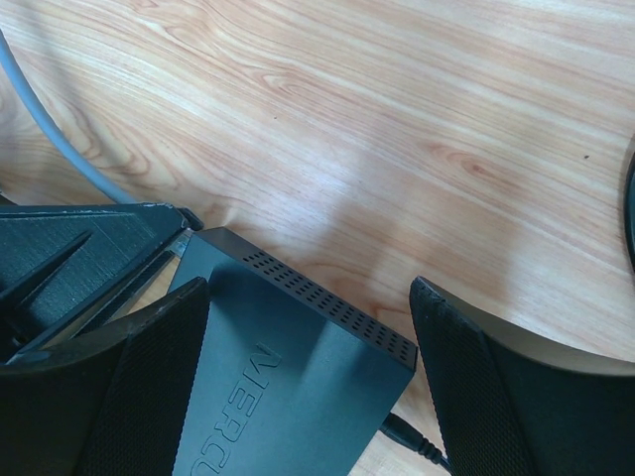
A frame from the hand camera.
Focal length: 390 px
How much more distant than point [538, 27] is point [205, 37]? Report lengths in m. No need to be exact.
Answer:
Approximately 0.04 m.
hey which is further back, point [71, 152] or point [588, 356]
Answer:
Point [71, 152].
I need the actual distance from point [588, 356] to point [538, 27], not the on-screen one. Report lengths in m. No need to be exact.
Answer:
Approximately 0.11 m.
What's the range from the camera to point [232, 233]? Report lengths in m. No need to be exact.
Answer:
Approximately 0.17 m.
Is point [167, 34] nearer than 0.36 m to the camera or not?
Answer:
Yes.
